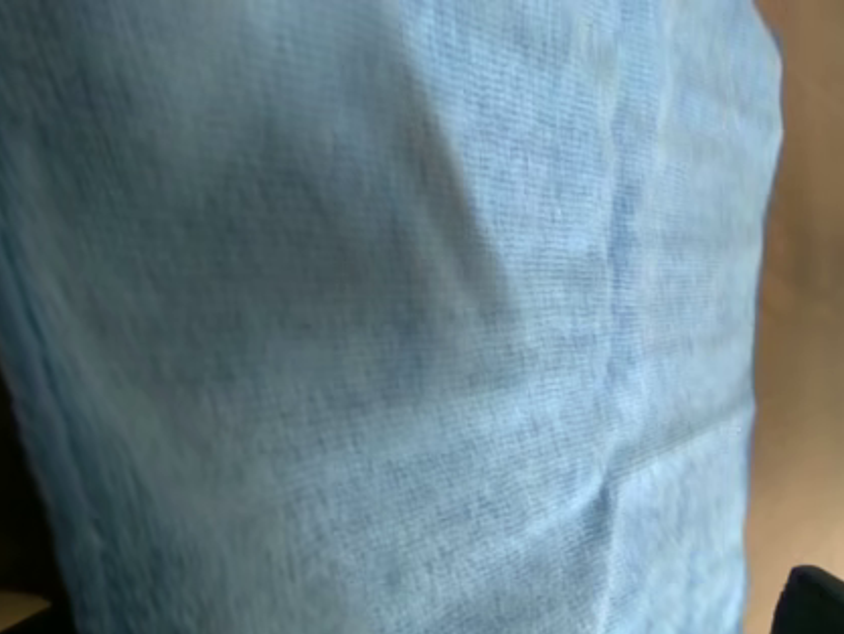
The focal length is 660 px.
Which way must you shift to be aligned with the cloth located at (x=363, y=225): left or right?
left

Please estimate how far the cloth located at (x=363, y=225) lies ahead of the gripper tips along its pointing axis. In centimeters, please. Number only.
5

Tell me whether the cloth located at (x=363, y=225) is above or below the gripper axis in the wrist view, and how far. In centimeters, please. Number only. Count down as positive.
-4

